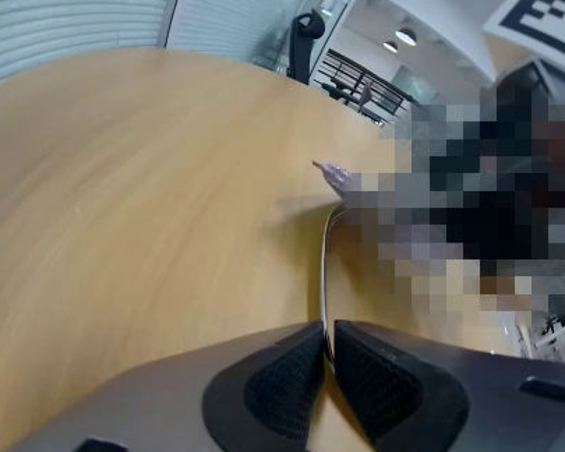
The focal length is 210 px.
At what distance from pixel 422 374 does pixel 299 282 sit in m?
0.089

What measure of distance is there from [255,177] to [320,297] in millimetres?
120

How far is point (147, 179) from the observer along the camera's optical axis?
0.488 ft

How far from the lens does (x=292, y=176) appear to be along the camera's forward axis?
213 mm

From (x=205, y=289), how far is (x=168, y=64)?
47.9 centimetres

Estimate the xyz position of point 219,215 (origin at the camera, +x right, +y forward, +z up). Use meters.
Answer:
(-0.044, 0.149, 0.007)

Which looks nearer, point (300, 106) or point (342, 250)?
point (342, 250)

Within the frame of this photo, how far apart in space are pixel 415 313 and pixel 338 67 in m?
3.916

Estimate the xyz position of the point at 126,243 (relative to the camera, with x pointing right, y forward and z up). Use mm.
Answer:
(-91, 112, -10)

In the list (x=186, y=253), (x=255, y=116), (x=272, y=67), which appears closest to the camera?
(x=186, y=253)

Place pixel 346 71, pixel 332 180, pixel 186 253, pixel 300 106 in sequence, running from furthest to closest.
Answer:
pixel 346 71 → pixel 300 106 → pixel 332 180 → pixel 186 253

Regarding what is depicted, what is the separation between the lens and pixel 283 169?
0.218 m

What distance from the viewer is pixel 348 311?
0.132m

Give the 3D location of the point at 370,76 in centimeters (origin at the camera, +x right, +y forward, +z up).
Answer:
(136.2, 283.8, 251.3)

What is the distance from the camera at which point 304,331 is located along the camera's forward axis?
0.320 ft

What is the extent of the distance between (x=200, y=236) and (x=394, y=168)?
37.6 cm

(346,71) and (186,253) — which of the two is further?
(346,71)

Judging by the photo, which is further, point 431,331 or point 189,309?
point 431,331

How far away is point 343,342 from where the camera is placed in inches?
3.67

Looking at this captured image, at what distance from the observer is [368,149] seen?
0.376m

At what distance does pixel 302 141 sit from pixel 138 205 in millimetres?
221

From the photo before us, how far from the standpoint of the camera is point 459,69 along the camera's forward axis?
2.507 meters

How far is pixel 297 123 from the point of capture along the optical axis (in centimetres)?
32.9
